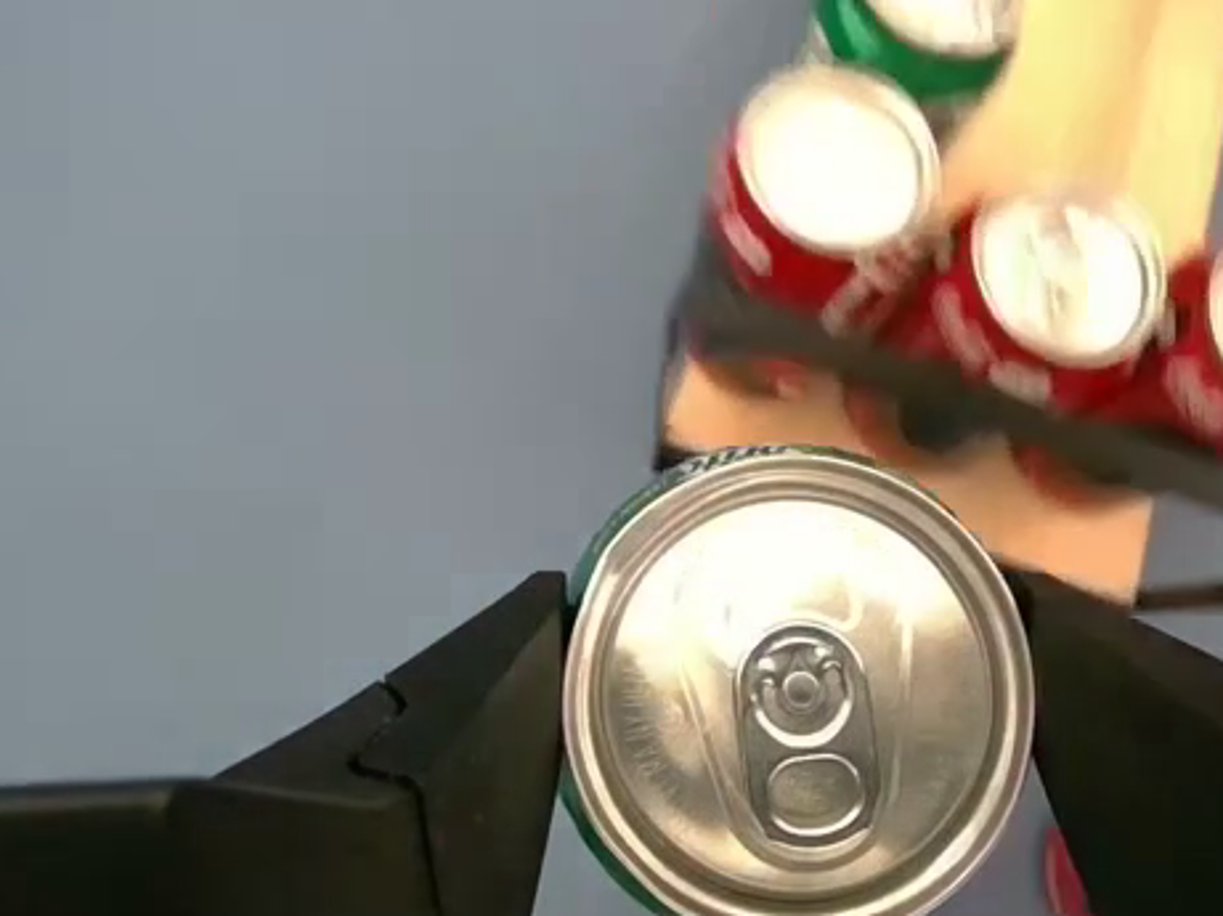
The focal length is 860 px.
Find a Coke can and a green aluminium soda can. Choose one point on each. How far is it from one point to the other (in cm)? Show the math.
Coke can: pixel (1038, 311), depth ≈ 21.5 cm
Green aluminium soda can: pixel (927, 30), depth ≈ 22.9 cm
Difference in the image plane ≈ 8.2 cm
Depth difference = 22.9 - 21.5 = 1.4 cm
Distance = √(difference in the image plane² + depth difference²) = √(8.2² + 1.4²) = 8.3 cm
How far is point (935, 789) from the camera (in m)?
0.096
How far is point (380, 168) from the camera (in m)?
0.374
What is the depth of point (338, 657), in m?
0.331
